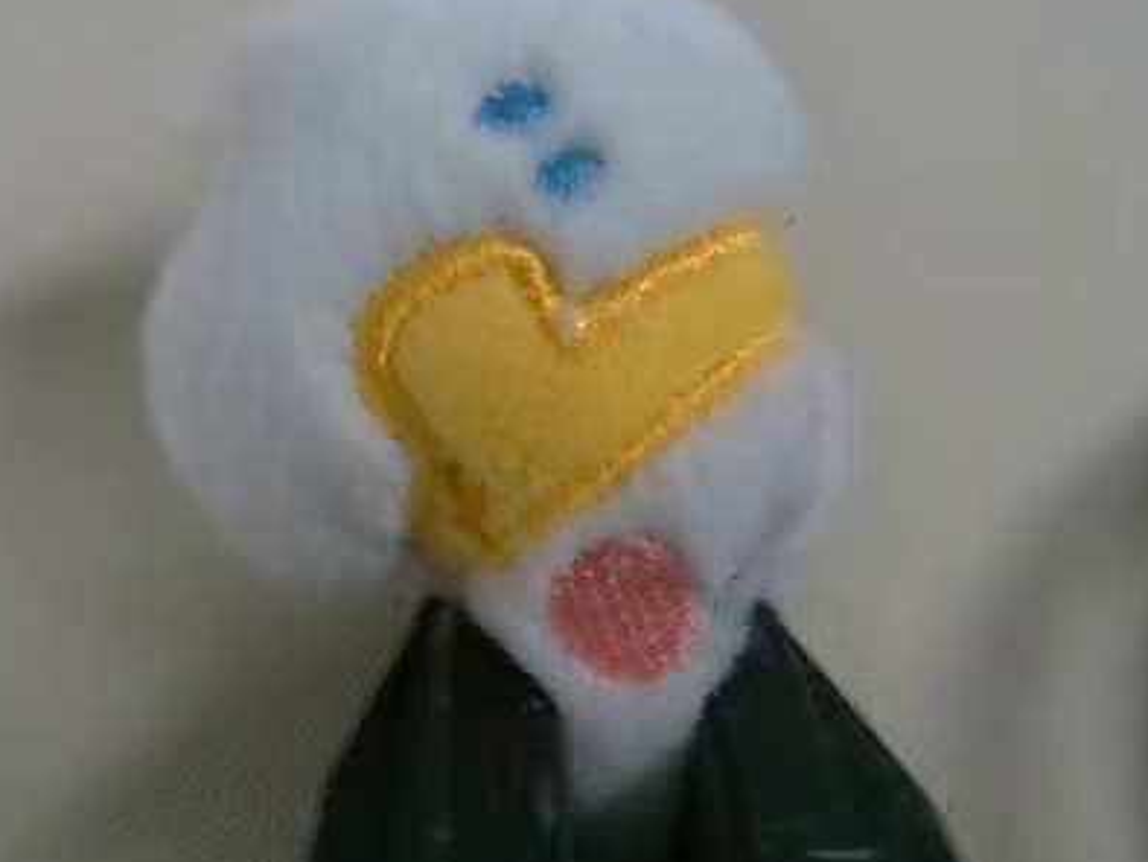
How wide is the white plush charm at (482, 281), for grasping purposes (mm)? To fit around the white plush charm at (482, 281), the fingers should spread 52 mm.
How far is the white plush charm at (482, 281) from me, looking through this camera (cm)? The white plush charm at (482, 281) is at a depth of 7.4 cm.
